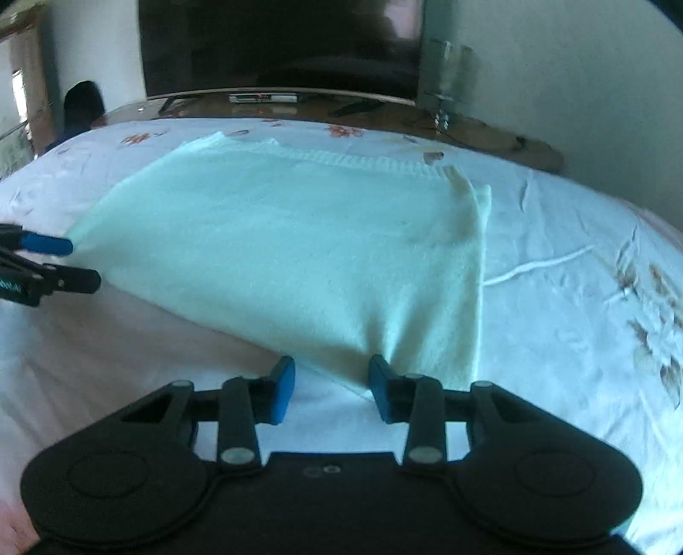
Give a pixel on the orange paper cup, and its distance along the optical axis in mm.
I'd need a view that shows the orange paper cup, and this one doesn't.
Check whether the camera can see a dark TV.
yes
From where this photo was taken, how far away is the spot at <517, 123>? (in mm) Roughly is fine. Tell me briefly.
Close to 869 millimeters.
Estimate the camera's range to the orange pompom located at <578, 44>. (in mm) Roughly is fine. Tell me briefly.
I can't find the orange pompom in this picture.
Give me the range from the camera to the curved wooden stand located at <491, 132>. (in mm) Roughly is fine. Tell me briefly.
The depth is 858 millimeters.
Estimate the distance between the camera and the spot at <556, 378>. (in mm) Roughly is fine. Tell me briefly.
Somewhere near 159 millimeters.
